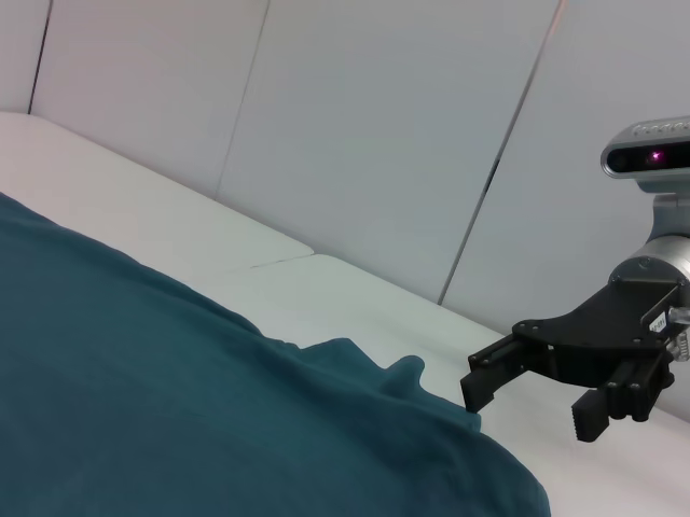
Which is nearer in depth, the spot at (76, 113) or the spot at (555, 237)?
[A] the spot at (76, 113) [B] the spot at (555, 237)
B
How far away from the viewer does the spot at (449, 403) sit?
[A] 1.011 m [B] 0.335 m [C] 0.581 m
C
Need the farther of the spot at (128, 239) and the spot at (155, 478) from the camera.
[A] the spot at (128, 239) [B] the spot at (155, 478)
A
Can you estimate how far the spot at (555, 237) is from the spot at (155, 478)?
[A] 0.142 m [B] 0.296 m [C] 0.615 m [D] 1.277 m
C
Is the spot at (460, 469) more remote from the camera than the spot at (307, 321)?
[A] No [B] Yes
A
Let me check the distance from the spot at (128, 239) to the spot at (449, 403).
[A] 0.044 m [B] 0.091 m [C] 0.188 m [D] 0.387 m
D
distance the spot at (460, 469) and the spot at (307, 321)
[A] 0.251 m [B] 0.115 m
A
